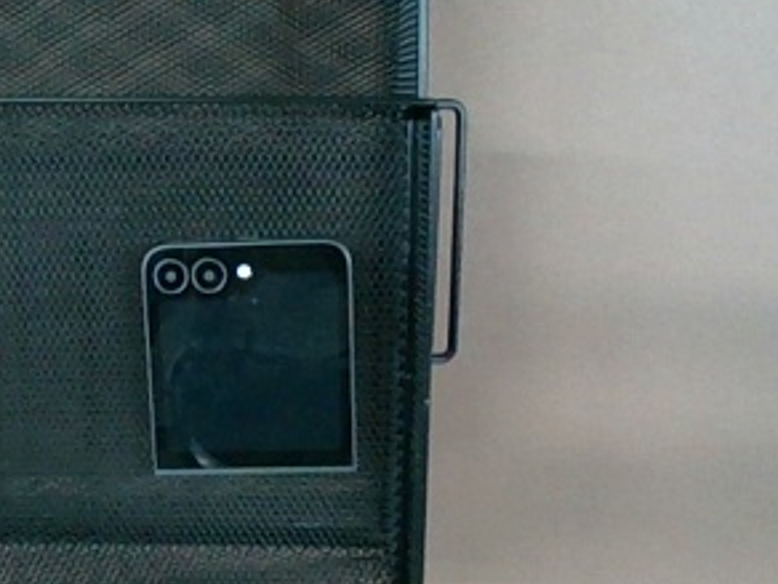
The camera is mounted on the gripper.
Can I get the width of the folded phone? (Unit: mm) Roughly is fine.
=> The folded phone is approximately 71 mm in width.
